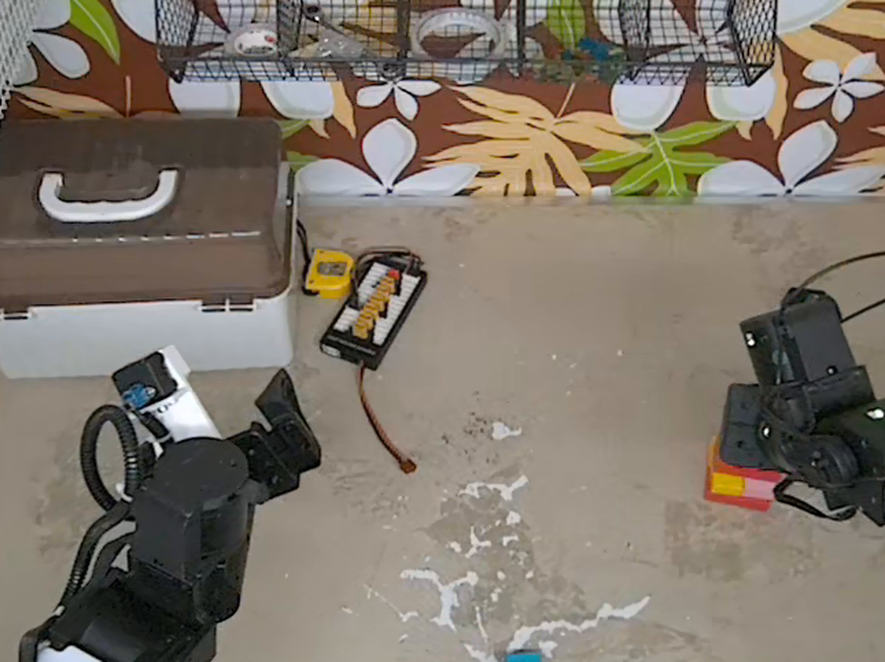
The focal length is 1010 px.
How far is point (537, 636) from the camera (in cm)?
89.7
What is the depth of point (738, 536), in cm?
95.7
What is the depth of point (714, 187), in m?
1.259
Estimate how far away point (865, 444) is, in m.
0.608
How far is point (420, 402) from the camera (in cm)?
104.6
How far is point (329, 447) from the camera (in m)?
1.020
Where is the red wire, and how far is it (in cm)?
(406, 462), 100.1 cm
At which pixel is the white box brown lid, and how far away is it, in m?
(196, 233), 0.890 m
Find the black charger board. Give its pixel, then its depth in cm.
(390, 281), 112.8 cm
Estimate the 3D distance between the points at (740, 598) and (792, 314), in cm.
35.8
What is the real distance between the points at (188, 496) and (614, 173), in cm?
79.4
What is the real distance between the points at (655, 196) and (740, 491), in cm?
44.1
